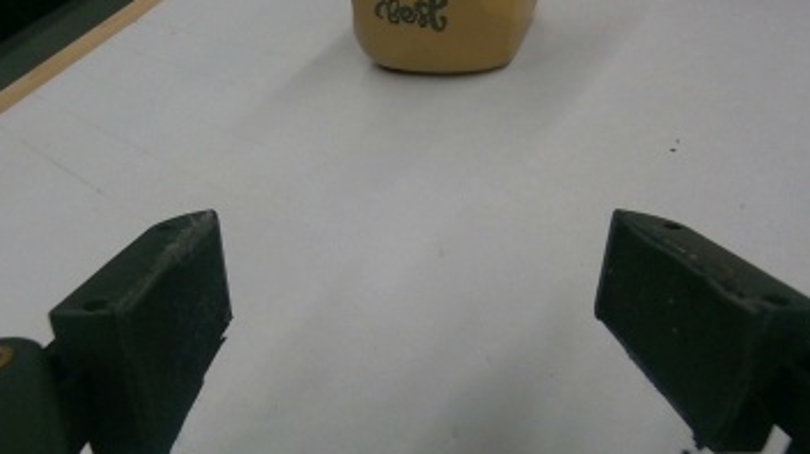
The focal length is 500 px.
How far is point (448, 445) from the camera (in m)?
0.13
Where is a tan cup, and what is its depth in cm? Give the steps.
Position in the image: (423, 35)
Endpoints: (356, 35), (524, 35)
Apparent size = 524 − 356 = 168 px
True size ≈ 7.4 cm
Distance = focal length × true size ÷ apparent size = 500 × 7.4 ÷ 168 = 22.0 cm
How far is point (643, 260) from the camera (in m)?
0.09
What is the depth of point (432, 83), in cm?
22.6
